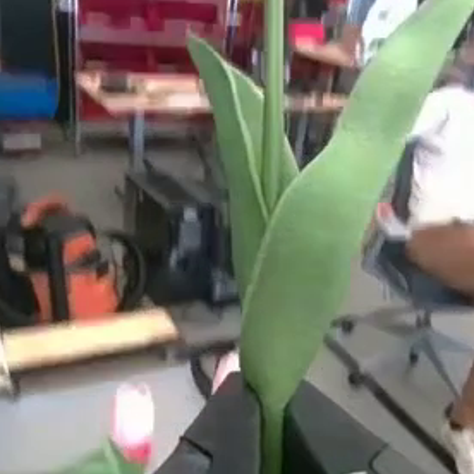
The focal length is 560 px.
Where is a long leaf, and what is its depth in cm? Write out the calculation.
Pixel: (306, 260)
Endpoints: (280, 199), (363, 233)
Apparent span = sqrt((363 - 280)^2 + (233 - 199)^2) = 90 px
Actual span ≈ 1.5 cm
Distance from the camera = focal length * actual span / apparent span = 560 * 1.5 / 90 = 9.3 cm
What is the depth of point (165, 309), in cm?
260.9
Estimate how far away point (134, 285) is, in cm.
243.4
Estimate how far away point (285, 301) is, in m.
0.093
